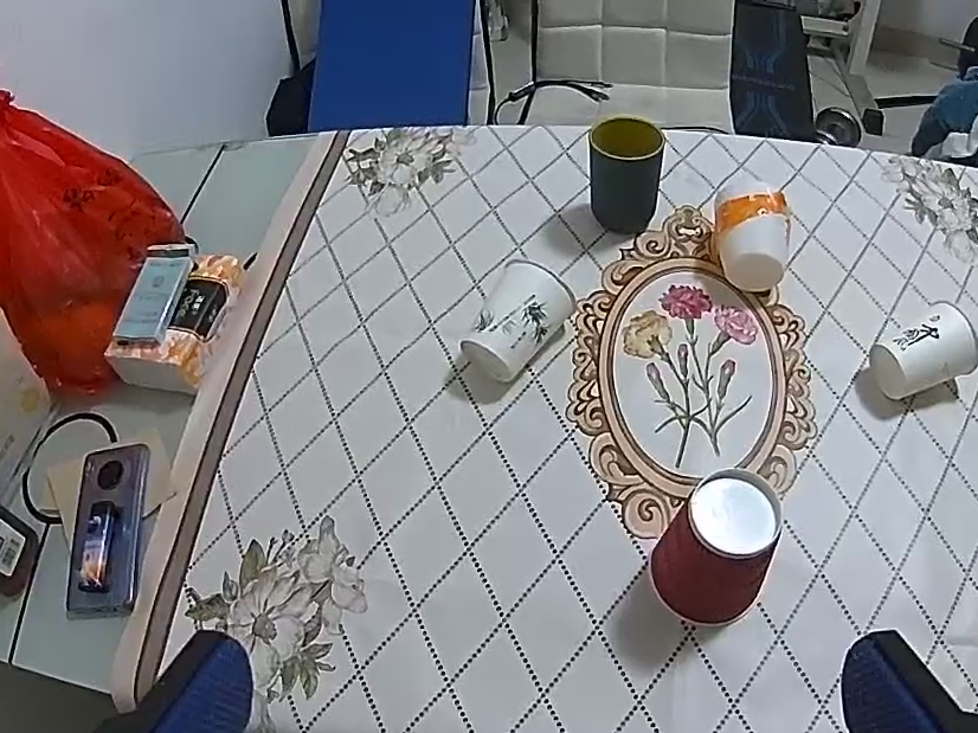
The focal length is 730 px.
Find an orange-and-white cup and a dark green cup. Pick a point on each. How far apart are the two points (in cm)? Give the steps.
Orange-and-white cup: at (752, 236), depth ≈ 64.0 cm
Dark green cup: at (624, 171), depth ≈ 65.5 cm
Difference in the image plane ≈ 13.4 cm
Depth difference = 65.5 - 64.0 = 1.5 cm
Straight-line distance = √(difference in the image plane² + depth difference²) = √(13.4² + 1.5²) = 13.5 cm
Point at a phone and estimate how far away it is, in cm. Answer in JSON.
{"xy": [107, 510], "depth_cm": 56.3}
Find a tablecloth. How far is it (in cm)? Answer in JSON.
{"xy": [420, 520], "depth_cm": 57.1}
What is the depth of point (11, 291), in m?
0.574
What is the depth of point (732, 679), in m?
0.494
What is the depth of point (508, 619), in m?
0.527
